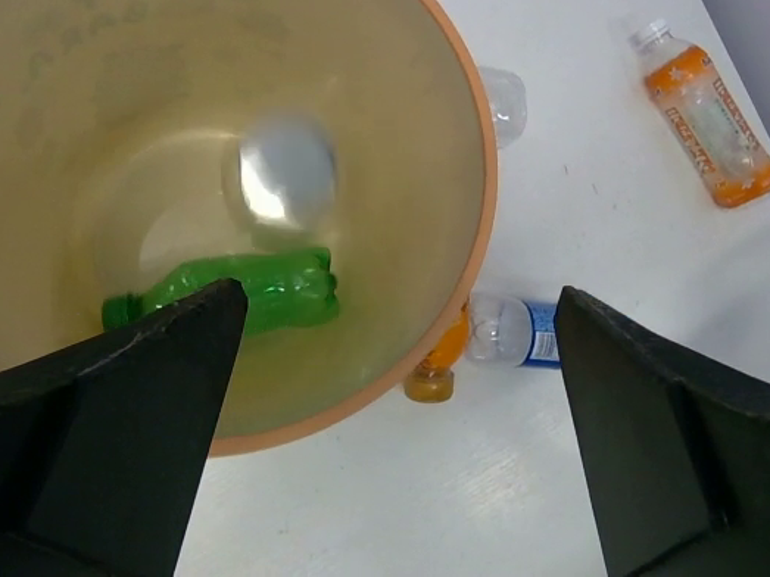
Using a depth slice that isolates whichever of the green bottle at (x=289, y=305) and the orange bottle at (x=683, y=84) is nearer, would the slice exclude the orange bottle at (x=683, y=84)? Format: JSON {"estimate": "yes"}
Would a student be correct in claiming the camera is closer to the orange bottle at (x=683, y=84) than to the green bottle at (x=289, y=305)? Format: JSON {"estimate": "no"}
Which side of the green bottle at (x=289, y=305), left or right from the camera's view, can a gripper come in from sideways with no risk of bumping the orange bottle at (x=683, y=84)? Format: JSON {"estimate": "left"}
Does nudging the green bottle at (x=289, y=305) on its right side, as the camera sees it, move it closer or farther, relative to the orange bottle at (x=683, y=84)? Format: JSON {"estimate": "farther"}
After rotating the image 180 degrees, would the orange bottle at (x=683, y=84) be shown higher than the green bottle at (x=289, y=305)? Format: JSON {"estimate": "no"}
